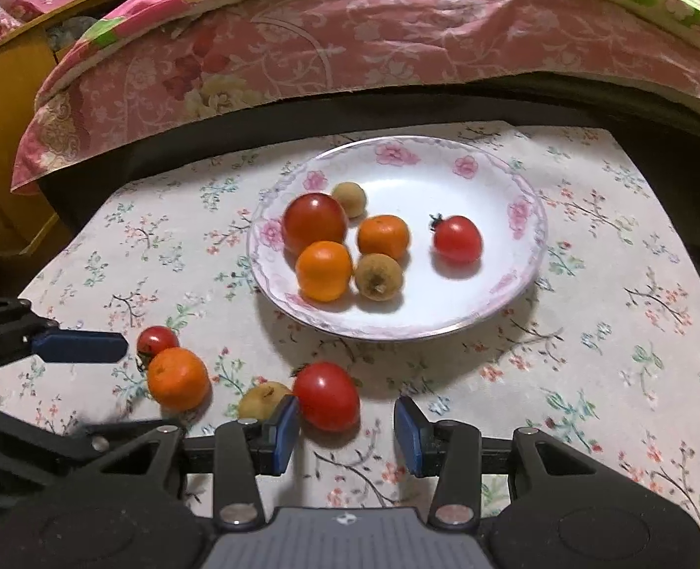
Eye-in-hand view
Tell me how far it is between the spot at pixel (279, 464) and the spot at pixel (378, 120). Use cm. Around 30.9 centimetres, point to point.
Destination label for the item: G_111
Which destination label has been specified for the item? The specified destination label is G_111.
Tell me by how much the glossy red tomato near (326, 397) is farther from the camera than the spot at pixel (279, 464). Use cm. The glossy red tomato near (326, 397) is 6.6 centimetres farther back.
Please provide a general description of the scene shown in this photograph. A surface covered with a pale floral cloth holds a white plate with a pink flower pattern and an assortment of small, colourful produce, some on the plate and some beside it. The dark jaws of a gripper extend into view from the bottom and left, and a pink patterned fabric hangs behind the plate.
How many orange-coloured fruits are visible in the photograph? There are three orange-coloured fruits visible.
How far is the glossy red tomato near (326, 397) to the dull yellow-brown fruit near (264, 399)? Use cm. ~2.8 centimetres
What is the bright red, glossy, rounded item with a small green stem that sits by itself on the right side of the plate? A small tomato.
